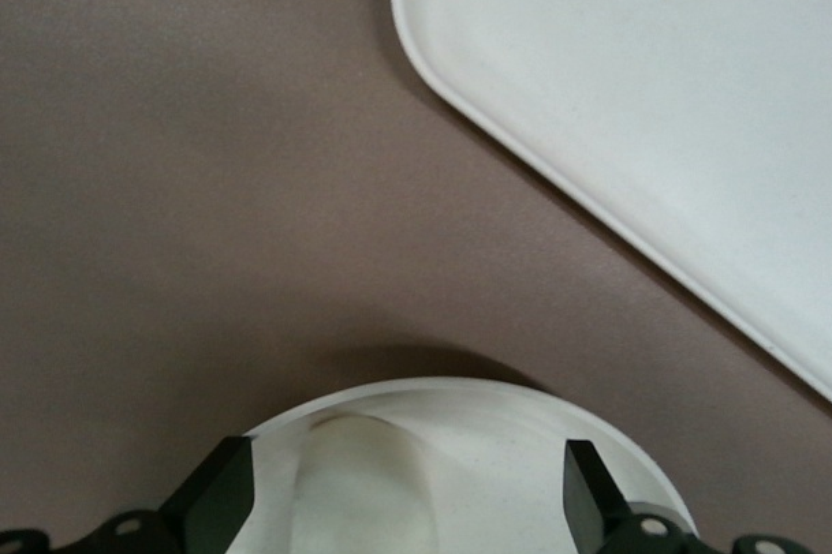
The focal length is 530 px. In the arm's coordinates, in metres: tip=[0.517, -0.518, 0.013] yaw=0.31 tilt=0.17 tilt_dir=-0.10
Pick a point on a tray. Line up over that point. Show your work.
Tray: pixel (681, 79)
Spot straight below the gripper: (408, 470)
Offset right in the image ≈ 0.089 m
Offset up in the image ≈ 0.120 m
Image right, in the arm's axes = (cos(yaw), sin(yaw)) = (cos(0.31), sin(0.31)) = (0.952, 0.305)
Image up, in the arm's axes = (-sin(yaw), cos(yaw)) = (-0.305, 0.952)
Move = offset right * image right + offset up * image up = 0.089 * (0.952, 0.305) + 0.120 * (-0.305, 0.952) = (0.048, 0.141) m
New position = tip + move = (0.517, -0.518) + (0.048, 0.141) = (0.565, -0.377) m
Length of the move = sqrt(0.048^2 + 0.141^2) = 0.149 m
Lined up to begin with (within 0.02 m)? 0.149 >= 0.02, so no
